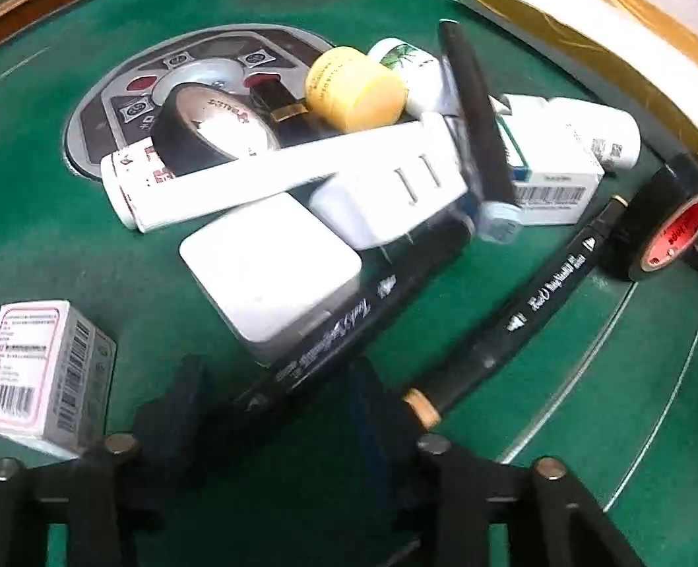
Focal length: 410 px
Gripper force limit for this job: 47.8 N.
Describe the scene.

A cluttered pile of small items, including dark markers, rolls of black tape, white boxes and small containers, sits on a green surface with printed markings. Dark gripper fingers reach in from the bottom of the view. A pale object with a gold-brown edge is at the top right.

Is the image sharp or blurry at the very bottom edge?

Blurry

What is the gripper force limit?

47.8 N

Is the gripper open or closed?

The gripper's fingers are apart, so it is open.

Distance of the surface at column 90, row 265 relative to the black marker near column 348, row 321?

121 millimetres

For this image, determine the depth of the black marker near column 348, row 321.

129 millimetres

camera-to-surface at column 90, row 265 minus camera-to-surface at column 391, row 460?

80 millimetres

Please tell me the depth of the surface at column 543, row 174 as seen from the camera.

143 millimetres

